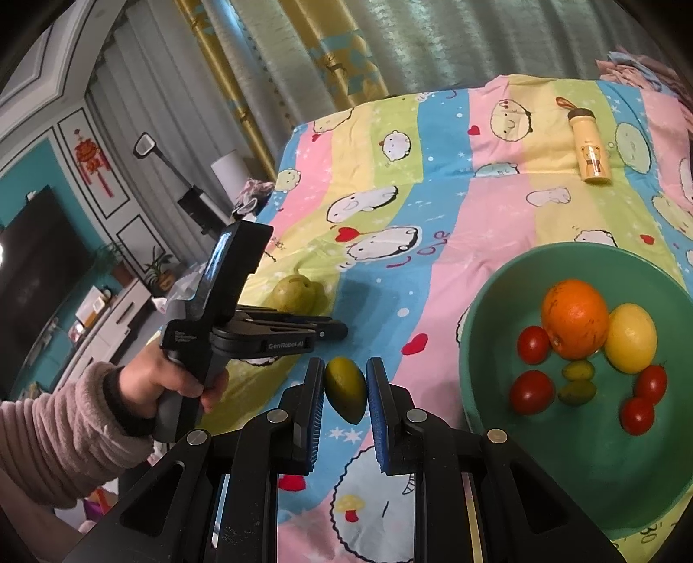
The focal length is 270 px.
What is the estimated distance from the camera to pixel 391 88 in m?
0.788

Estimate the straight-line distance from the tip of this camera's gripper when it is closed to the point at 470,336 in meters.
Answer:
0.070

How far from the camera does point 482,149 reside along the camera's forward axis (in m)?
0.437

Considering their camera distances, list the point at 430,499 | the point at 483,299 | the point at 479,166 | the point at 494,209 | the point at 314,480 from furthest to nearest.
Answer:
the point at 479,166 > the point at 494,209 > the point at 314,480 > the point at 483,299 > the point at 430,499

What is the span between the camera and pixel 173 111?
3.598 feet

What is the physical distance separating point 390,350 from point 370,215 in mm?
298

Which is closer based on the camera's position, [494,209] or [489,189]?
[494,209]

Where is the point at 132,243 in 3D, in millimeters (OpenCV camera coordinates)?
(-1939, -490, 1854)

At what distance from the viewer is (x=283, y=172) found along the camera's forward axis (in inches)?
28.47

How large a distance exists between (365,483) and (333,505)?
0.095 feet

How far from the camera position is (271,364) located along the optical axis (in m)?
0.306

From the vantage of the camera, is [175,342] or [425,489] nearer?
[425,489]

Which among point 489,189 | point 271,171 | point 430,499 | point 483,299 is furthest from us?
point 271,171

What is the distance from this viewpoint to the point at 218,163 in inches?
43.18

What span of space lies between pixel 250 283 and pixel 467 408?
1.303ft

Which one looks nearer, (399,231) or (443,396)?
(443,396)

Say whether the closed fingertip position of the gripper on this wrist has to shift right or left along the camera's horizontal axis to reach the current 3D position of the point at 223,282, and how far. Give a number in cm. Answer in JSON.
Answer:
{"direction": "left", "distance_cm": 8.7}

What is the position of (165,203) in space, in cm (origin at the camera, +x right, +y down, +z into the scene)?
(-145.0, -75.4, 172.7)

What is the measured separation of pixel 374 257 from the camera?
345 millimetres

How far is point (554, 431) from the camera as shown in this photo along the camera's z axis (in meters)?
0.126

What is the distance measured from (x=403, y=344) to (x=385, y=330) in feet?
0.108

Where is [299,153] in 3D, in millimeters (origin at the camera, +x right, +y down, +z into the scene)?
(-132, -417, 696)

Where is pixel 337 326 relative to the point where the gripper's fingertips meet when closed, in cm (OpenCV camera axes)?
(-0.8, -0.5, 14.5)

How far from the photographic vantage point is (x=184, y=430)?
0.628 ft

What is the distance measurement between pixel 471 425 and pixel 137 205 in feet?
9.277

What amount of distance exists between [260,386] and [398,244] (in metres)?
0.253

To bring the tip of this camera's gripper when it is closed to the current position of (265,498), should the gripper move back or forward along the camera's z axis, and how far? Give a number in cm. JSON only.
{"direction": "back", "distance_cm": 8.3}
